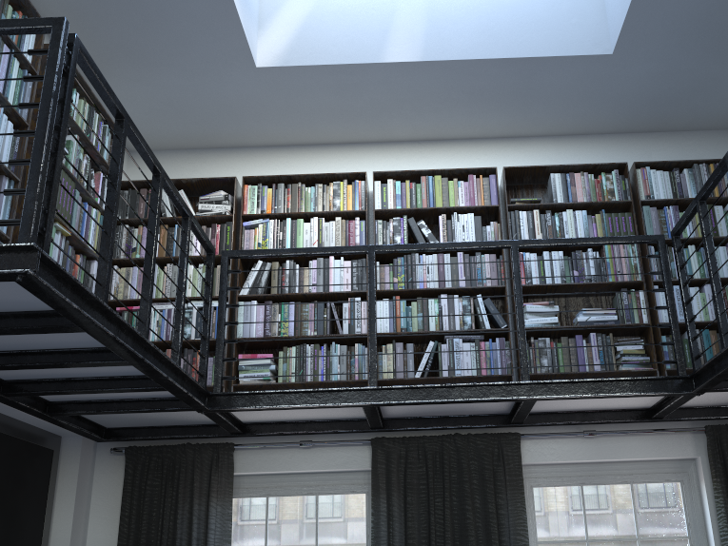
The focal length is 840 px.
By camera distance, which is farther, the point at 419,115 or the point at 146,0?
the point at 419,115

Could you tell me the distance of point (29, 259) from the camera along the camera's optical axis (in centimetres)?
259

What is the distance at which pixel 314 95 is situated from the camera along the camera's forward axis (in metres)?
5.56

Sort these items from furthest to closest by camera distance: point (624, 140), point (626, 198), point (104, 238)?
1. point (624, 140)
2. point (626, 198)
3. point (104, 238)

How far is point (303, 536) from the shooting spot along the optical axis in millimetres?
5445

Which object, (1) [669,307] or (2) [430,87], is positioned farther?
(2) [430,87]

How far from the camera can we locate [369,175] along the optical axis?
6092mm

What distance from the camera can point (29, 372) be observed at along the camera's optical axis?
13.4 ft

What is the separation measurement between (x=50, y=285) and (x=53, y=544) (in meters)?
3.03

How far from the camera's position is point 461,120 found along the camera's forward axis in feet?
19.3

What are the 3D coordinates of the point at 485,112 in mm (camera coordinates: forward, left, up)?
(5774, -847, 1115)

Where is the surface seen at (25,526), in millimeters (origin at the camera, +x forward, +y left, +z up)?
(4846, 1855, -1386)

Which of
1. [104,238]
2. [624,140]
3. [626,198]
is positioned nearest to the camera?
[104,238]

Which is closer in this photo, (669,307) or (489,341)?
(669,307)

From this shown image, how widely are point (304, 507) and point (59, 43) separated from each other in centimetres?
355

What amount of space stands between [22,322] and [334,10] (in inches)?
120

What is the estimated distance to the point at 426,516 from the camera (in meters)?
5.21

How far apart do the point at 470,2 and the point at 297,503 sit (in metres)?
3.40

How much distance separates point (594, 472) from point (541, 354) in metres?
0.86

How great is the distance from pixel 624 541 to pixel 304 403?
89.3 inches

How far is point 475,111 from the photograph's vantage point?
576cm

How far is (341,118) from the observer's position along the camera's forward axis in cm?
584

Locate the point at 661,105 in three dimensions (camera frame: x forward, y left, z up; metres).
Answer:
(5.68, -2.06, 1.16)
